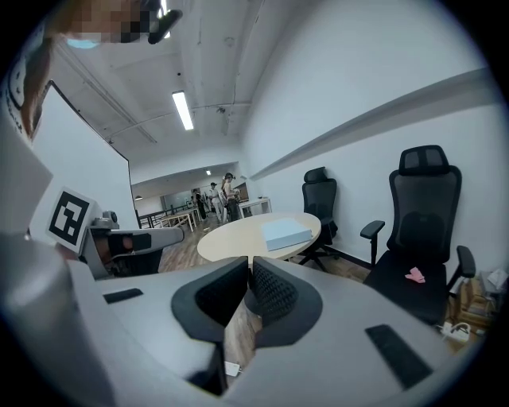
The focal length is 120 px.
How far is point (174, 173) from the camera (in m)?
3.564
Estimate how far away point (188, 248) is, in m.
2.717
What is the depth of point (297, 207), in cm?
201.3
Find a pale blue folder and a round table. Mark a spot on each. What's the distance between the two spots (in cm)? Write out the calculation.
Pale blue folder: at (285, 233), depth ≈ 61.4 cm
Round table: at (231, 241), depth ≈ 81.3 cm
Offset in the image plane ≈ 33.9 cm
Depth offset = 81.3 − 61.4 = 19.9 cm
Straight-line distance = √(offset in the image plane² + depth offset²) = √(33.9² + 19.9²) = 39.3 cm
